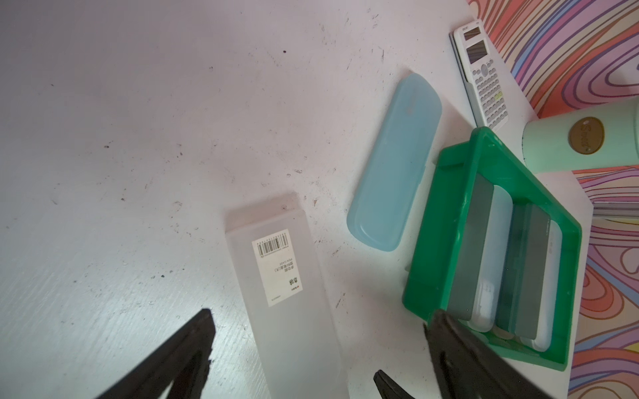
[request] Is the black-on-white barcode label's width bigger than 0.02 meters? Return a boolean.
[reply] true
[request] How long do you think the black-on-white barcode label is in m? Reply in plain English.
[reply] Judging from the image, the black-on-white barcode label is about 0.062 meters long.
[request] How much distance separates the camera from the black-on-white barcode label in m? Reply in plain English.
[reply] The black-on-white barcode label has a depth from the camera of 0.217 meters.
